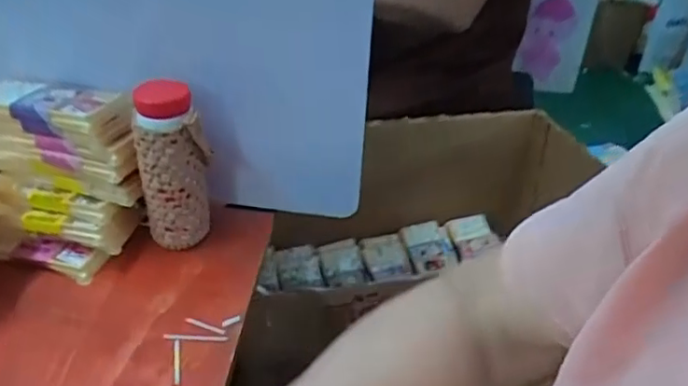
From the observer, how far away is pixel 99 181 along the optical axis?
542mm

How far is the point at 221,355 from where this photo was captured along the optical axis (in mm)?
485

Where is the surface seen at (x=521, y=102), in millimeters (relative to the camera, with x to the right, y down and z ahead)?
(477, -244, 1615)

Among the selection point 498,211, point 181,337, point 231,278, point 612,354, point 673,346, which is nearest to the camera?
point 673,346

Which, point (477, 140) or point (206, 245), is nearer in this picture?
point (206, 245)

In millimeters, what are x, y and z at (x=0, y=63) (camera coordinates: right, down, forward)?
(-346, -130, 604)

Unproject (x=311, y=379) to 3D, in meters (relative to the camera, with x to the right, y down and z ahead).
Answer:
(-0.018, 0.101, 0.323)

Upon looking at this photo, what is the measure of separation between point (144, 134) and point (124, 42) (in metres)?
0.080

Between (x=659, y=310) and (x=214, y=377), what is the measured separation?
0.343 metres

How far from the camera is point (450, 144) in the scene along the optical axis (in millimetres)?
1100

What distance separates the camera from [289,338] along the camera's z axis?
0.692 m

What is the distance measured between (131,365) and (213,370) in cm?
6.3

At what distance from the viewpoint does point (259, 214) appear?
2.120 feet

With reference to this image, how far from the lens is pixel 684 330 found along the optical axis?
0.750ft

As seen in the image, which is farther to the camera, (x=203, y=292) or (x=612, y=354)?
(x=203, y=292)

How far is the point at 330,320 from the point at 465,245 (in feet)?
1.660

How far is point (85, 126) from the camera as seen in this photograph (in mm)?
517

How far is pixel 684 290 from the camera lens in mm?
231

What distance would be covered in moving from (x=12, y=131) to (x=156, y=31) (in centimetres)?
17.3

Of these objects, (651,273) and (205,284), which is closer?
(651,273)

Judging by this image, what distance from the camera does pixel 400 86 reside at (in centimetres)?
102.9

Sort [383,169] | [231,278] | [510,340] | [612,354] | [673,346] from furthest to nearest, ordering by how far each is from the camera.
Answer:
[383,169] → [231,278] → [510,340] → [612,354] → [673,346]

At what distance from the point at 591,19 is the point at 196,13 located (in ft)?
4.915
